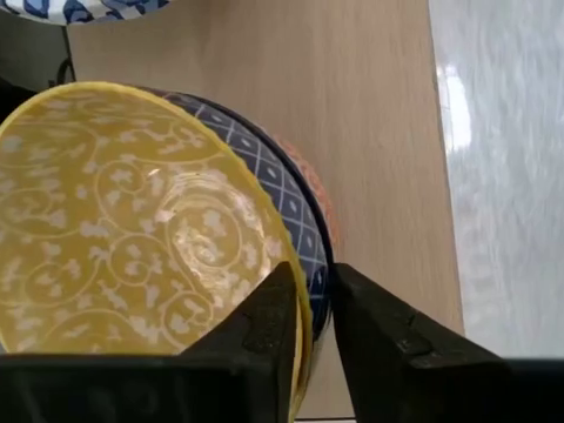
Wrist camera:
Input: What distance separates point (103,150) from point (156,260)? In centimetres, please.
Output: 4.6 centimetres.
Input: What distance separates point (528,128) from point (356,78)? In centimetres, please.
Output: 18.8 centimetres.
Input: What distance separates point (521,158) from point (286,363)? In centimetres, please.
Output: 30.9 centimetres.
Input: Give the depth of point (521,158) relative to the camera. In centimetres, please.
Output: 30.5 centimetres.
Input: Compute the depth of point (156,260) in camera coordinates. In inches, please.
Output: 5.9 inches.
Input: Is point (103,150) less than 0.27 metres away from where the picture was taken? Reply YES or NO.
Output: YES.
